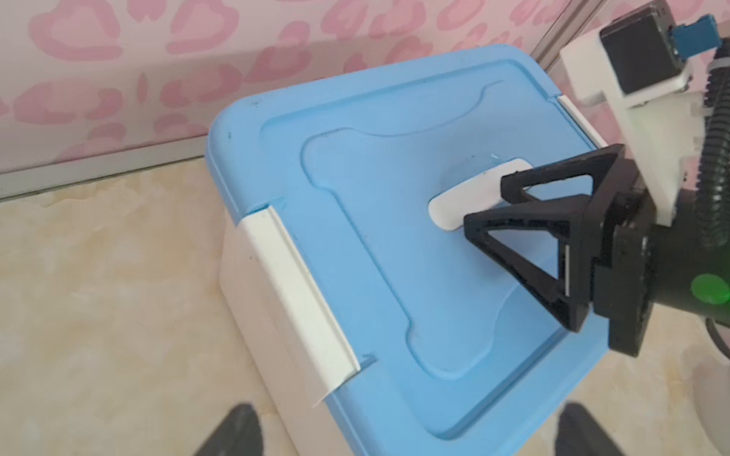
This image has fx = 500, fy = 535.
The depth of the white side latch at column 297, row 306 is twenty-six centimetres.
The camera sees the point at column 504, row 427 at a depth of twenty-seven centimetres.
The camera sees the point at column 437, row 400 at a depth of twenty-seven centimetres.
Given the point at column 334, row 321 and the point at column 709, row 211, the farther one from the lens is the point at column 334, row 321.
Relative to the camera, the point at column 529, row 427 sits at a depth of twenty-eight centimetres.
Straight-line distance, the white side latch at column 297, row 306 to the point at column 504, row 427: twelve centimetres.
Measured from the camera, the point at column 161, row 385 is thirty-nine centimetres away.
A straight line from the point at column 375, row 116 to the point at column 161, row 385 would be twenty-four centimetres long.
